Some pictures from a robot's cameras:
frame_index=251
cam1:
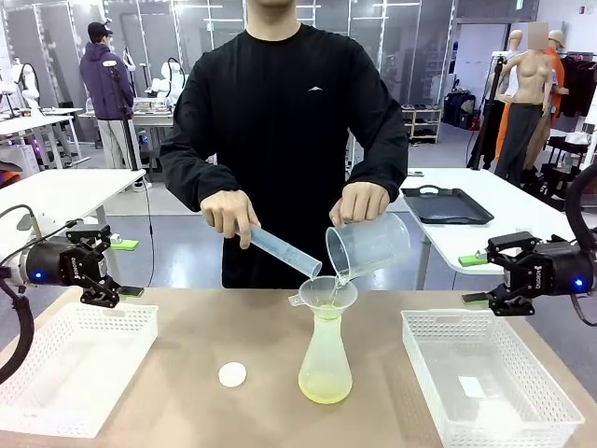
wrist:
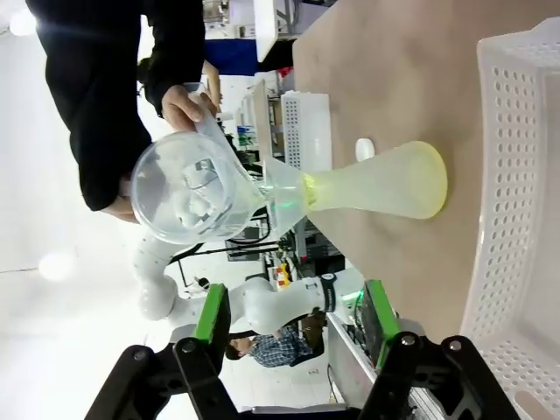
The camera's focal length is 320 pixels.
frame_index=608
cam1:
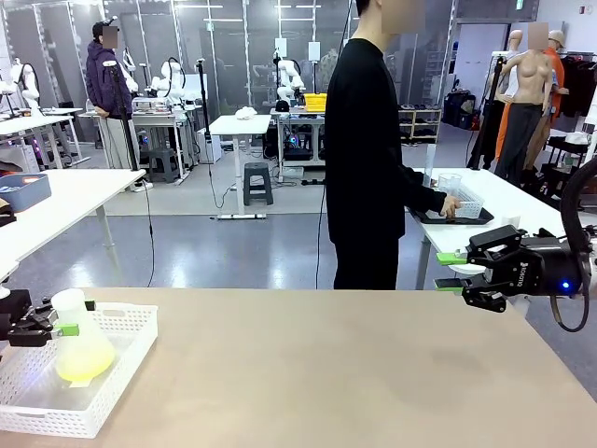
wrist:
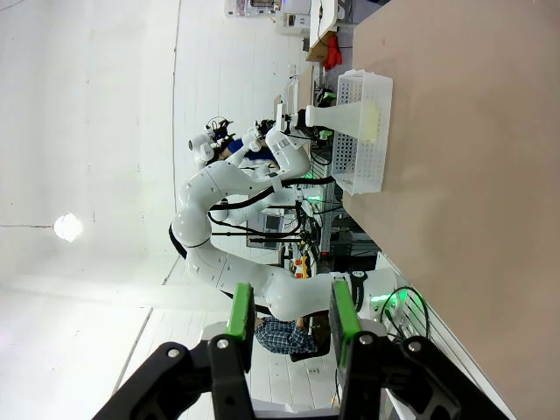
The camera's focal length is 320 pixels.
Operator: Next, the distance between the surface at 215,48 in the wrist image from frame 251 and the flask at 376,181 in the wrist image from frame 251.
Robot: 181.2 centimetres
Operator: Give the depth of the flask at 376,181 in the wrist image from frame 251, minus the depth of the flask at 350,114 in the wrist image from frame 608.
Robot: -43.3 centimetres
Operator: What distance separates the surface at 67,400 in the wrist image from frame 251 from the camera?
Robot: 258.6 centimetres
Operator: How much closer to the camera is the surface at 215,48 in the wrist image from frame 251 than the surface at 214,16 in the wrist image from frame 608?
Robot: 220.4 centimetres
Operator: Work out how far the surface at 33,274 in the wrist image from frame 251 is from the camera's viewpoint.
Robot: 423.0 centimetres
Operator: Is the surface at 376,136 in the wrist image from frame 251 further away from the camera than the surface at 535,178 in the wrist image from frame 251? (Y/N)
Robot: Y
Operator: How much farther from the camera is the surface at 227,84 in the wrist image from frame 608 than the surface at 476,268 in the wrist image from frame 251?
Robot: 414.3 centimetres
